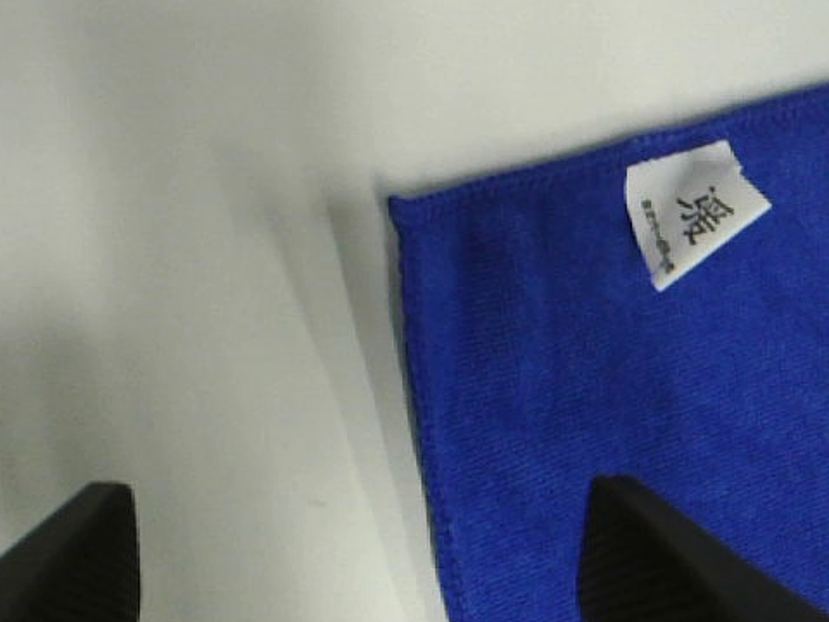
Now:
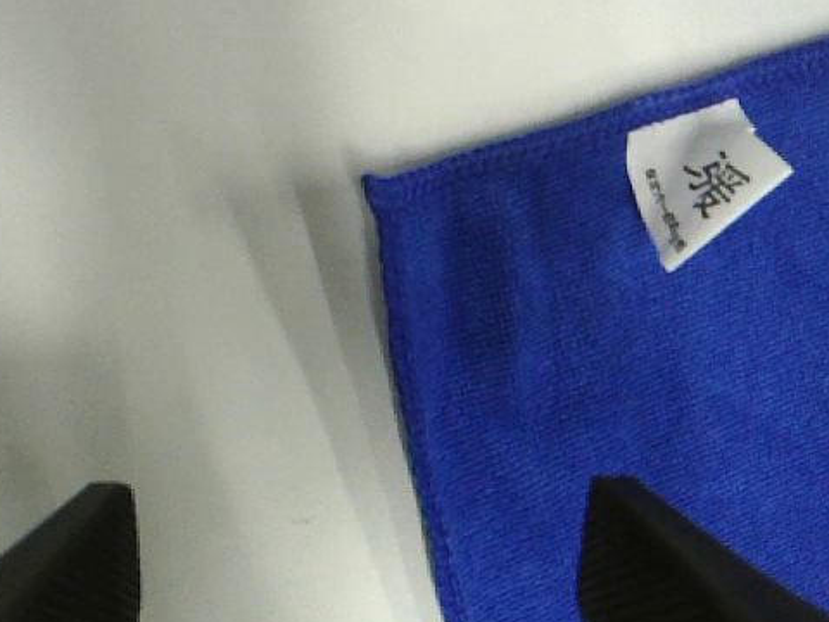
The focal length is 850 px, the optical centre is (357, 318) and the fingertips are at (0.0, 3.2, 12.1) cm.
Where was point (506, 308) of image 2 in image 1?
[512, 319]
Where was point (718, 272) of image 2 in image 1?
[706, 295]
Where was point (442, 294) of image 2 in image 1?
[455, 304]
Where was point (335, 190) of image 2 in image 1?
[363, 208]
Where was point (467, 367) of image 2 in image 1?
[474, 370]
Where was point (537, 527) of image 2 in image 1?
[533, 520]
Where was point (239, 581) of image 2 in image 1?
[256, 557]
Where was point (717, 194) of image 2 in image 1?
[704, 224]
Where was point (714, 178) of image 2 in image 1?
[702, 210]
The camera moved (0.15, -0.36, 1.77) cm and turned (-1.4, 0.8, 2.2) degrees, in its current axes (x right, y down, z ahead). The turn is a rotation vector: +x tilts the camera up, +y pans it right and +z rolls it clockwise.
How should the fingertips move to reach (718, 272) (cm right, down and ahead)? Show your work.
In image 1: (706, 295)
Lens distortion: small
Corrected for the turn = (706, 295) rotated by (1.4, -0.8, -2.2) degrees = (691, 261)
Disparity in x = 691 - 718 = -27 px
Pixels from centre = 691 - 357 = 334 px
Depth = (focal length * move right - pixels from centre * move ahead) / disparity = (850 * 0.15 - 334 * 1.77) / (-27) = (127.5 - 591.18) / (-27) = -463.68 / (-27) = 17.2 cm
Right of the camera = (x - centre x) * depth / focal length = (718 - 357) * 17.2 / 850 = 7.3 cm
Down from the camera = (y - centre y) * depth / focal length = (272 - 318) * 17.2 / 850 = -0.9 cm
Offset = (right, down, depth) - fingertips = (7.3, -0.9, 17.2) - (0.0, 3.2, 12.1) = (7.3, -4.1, 5.1) cm
Would closing now pinch that exact spot? no
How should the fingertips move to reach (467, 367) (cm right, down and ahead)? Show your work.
In image 1: (474, 370)
Lens distortion: small
Corrected for the turn = (474, 370) rotated by (1.4, -0.8, -2.2) degrees = (463, 345)
Disparity in y = 345 - 367 = -22 px
Pixels from centre = 345 - 318 = 27 px
Depth = (focal length * move down - pixels from centre * move ahead) / disparity = (850 * (-0.36) - 27 * 1.77) / (-22) = (-306 - 47.79) / (-22) = -353.79 / (-22) = 16.1 cm
Right of the camera = (x - centre x) * depth / focal length = (467 - 357) * 16.1 / 850 = 2.1 cm
Down from the camera = (y - centre y) * depth / focal length = (367 - 318) * 16.1 / 850 = 0.9 cm
Offset = (right, down, depth) - fingertips = (2.1, 0.9, 16.1) - (0.0, 3.2, 12.1) = (2.1, -2.3, 4.0) cm
Would closing now pinch that exact spot? no
